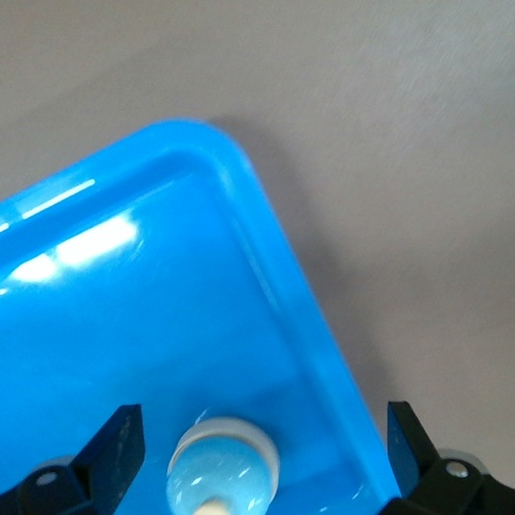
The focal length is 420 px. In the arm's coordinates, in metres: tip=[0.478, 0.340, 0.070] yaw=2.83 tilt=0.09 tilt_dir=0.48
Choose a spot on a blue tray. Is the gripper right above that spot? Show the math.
Blue tray: at (137, 278)
Going straight down, the gripper lands at: (279, 342)
Gap right in the image ≈ -0.077 m
Gap up in the image ≈ 0.038 m
Image right, in the arm's axes = (cos(yaw), sin(yaw)) = (cos(2.83), sin(2.83)) = (-0.952, 0.307)
Image up, in the arm's axes = (-sin(yaw), cos(yaw)) = (-0.307, -0.952)
Move = gap right * image right + gap up * image up = -0.077 * (-0.952, 0.307) + 0.038 * (-0.307, -0.952) = (0.062, -0.060) m
New position = tip + move = (0.478, 0.340) + (0.062, -0.060) = (0.540, 0.280) m
Length of the move = sqrt(0.062^2 + (-0.060)^2) = 0.086 m
Lined up (within 0.02 m)? 0.086 >= 0.02, so no
